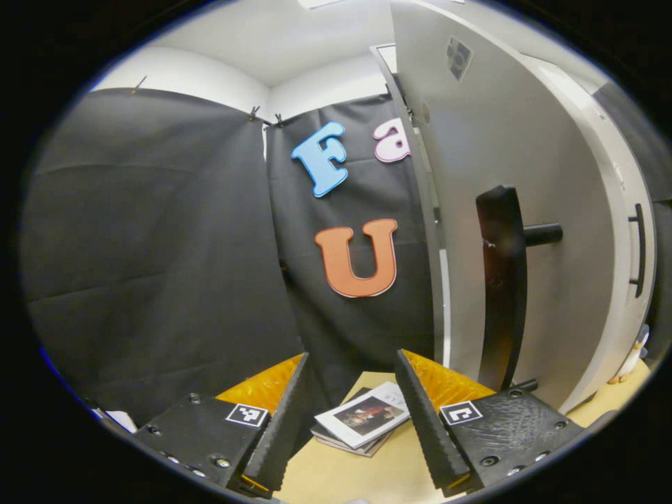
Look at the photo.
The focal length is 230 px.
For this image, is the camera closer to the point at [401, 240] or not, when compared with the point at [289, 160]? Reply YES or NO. YES
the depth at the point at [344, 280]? 85.0 cm
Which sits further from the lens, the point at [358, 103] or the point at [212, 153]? The point at [358, 103]
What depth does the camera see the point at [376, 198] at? 78.2 cm
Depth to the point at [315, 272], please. 88.7 cm
